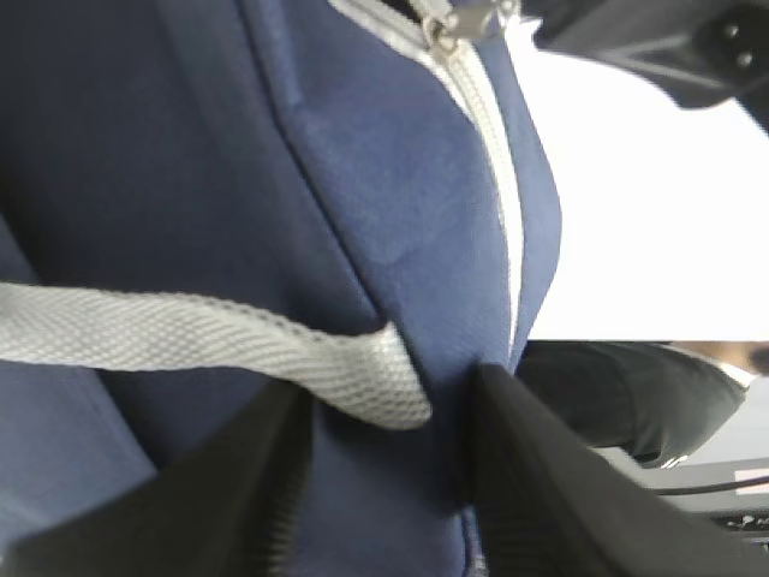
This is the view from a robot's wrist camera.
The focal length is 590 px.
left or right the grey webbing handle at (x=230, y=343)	left
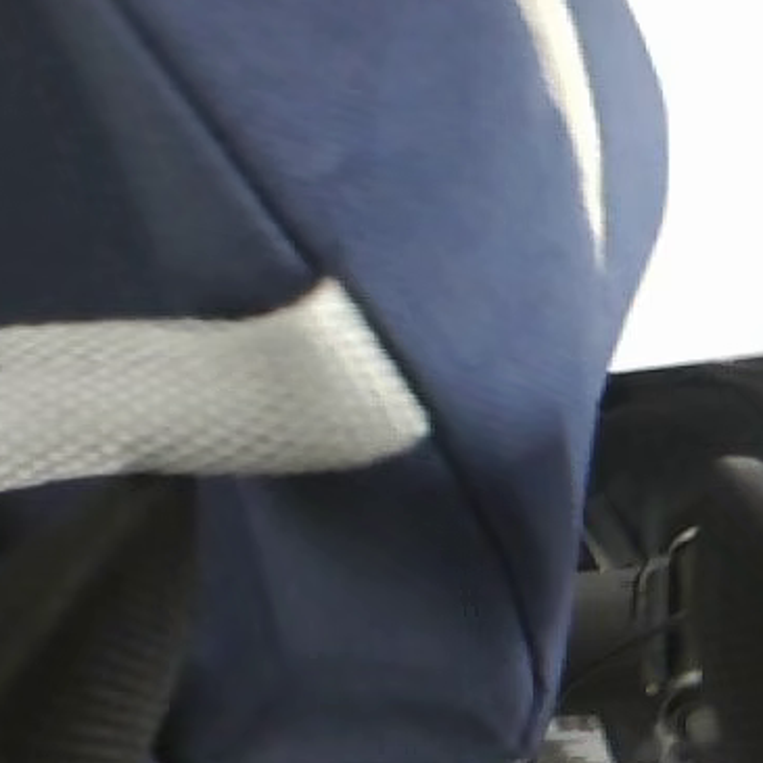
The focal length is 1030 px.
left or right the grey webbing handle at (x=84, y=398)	left
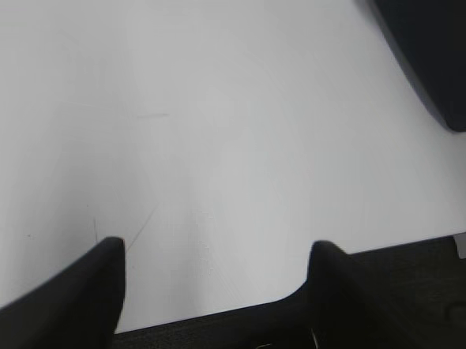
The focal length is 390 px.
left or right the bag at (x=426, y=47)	right
